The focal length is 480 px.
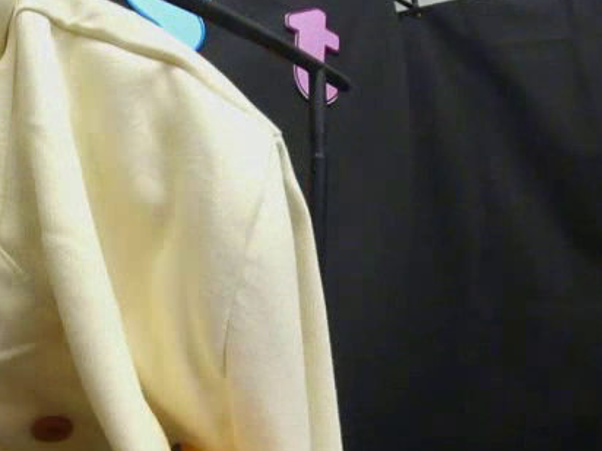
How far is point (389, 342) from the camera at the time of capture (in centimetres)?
135.1

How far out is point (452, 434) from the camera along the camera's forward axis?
1212 millimetres

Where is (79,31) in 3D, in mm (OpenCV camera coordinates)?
(-70, -76, 132)

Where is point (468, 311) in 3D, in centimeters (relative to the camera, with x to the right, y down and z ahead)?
(49.8, 27.0, 127.4)

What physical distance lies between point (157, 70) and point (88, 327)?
92 millimetres

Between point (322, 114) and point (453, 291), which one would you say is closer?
point (322, 114)

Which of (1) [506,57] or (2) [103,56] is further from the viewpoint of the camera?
(1) [506,57]

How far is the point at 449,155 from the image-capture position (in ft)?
4.520

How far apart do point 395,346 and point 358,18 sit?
1117 mm

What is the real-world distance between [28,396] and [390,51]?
1.508 meters

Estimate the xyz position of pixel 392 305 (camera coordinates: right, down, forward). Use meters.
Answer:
(0.281, 0.263, 1.359)

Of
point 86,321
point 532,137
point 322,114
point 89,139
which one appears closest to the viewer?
point 86,321

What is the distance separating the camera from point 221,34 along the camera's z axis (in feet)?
3.176

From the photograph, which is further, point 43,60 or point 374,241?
point 374,241

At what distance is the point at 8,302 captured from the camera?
4.80 inches

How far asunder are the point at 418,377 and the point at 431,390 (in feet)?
0.208

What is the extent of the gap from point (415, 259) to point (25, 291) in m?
1.357

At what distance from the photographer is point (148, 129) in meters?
0.133

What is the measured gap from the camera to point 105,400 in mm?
99

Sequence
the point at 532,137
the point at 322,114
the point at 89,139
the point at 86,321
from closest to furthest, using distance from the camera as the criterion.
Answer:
1. the point at 86,321
2. the point at 89,139
3. the point at 322,114
4. the point at 532,137

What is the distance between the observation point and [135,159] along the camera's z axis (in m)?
0.131

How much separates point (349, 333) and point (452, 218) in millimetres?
484

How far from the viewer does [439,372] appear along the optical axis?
128.8cm
